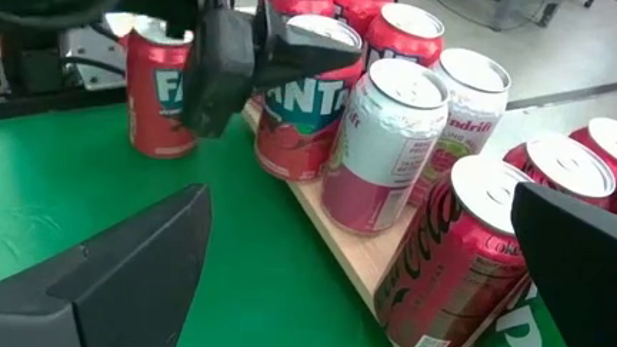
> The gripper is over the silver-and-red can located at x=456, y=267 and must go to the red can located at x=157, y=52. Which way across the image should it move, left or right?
left
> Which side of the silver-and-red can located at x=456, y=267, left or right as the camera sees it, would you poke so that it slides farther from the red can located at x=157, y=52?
left
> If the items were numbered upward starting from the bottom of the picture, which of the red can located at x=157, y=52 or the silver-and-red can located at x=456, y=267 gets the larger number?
the red can
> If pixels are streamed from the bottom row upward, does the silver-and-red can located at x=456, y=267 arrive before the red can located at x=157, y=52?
yes
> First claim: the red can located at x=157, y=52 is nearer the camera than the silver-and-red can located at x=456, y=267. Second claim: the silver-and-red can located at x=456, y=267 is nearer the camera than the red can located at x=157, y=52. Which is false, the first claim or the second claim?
the first claim
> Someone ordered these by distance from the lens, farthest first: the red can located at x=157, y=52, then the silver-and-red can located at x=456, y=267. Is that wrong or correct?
correct
